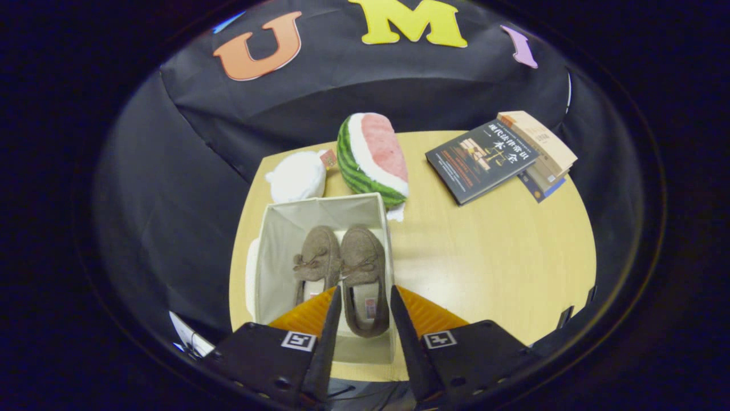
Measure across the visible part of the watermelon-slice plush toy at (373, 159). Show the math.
Real span ~ 13.6 cm
Edges: (339, 169), (402, 152)
Span in pixels = sqrt((402 - 339)**2 + (169 - 152)**2) = 65 px
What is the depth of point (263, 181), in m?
0.540
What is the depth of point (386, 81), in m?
0.445
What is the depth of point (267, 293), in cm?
22.6
